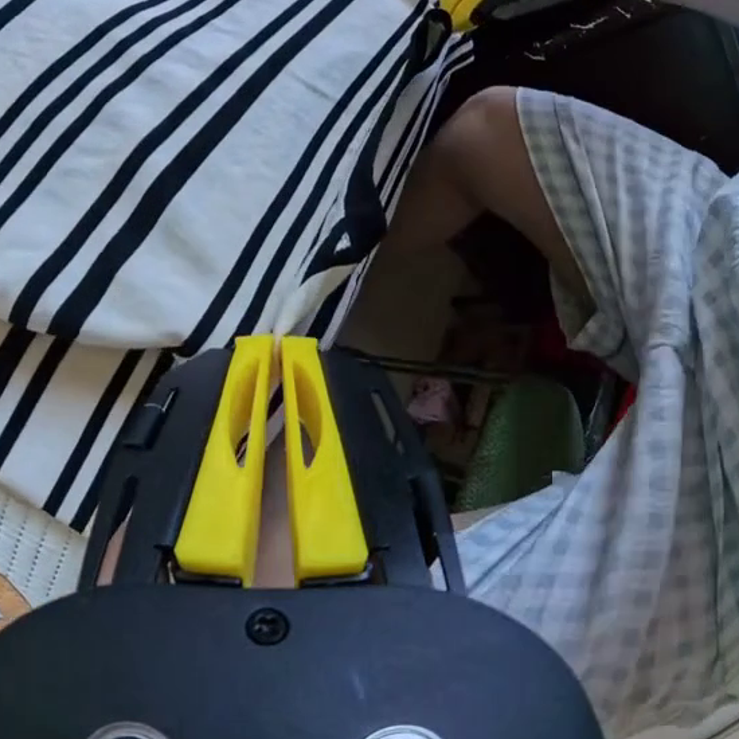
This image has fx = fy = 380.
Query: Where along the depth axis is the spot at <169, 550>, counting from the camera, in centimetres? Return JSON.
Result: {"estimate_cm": 6.0}
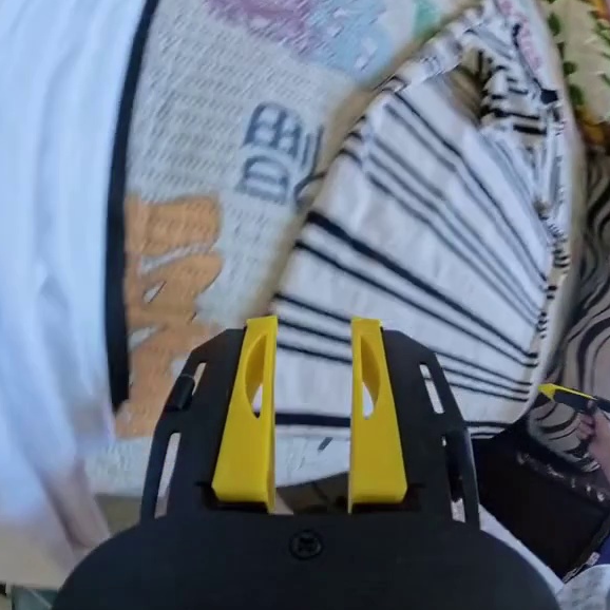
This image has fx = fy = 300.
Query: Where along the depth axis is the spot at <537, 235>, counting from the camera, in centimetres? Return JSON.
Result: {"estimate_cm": 39.2}
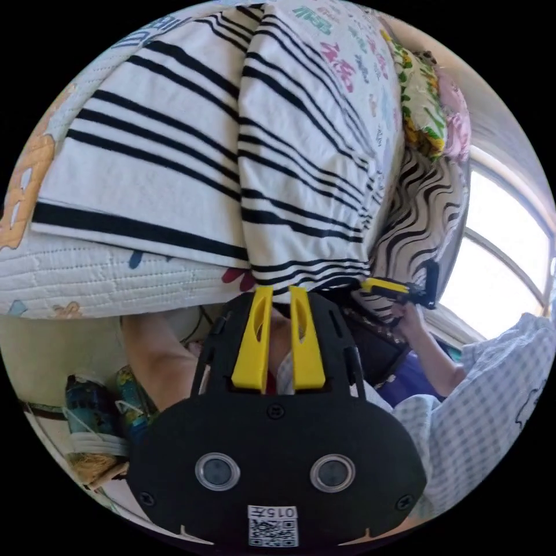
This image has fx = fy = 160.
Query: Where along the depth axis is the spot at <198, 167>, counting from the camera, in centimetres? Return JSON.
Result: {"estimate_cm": 10.6}
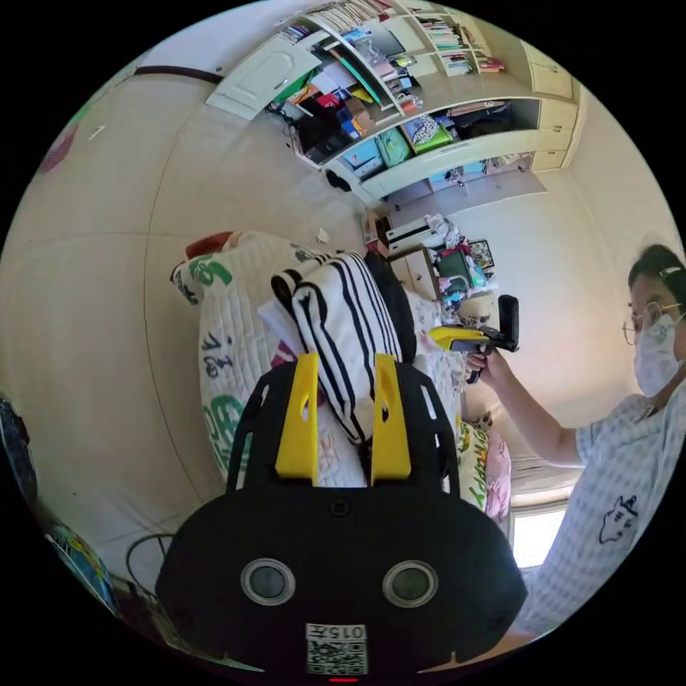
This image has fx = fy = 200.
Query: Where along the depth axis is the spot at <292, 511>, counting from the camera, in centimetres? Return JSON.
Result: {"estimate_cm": 4.4}
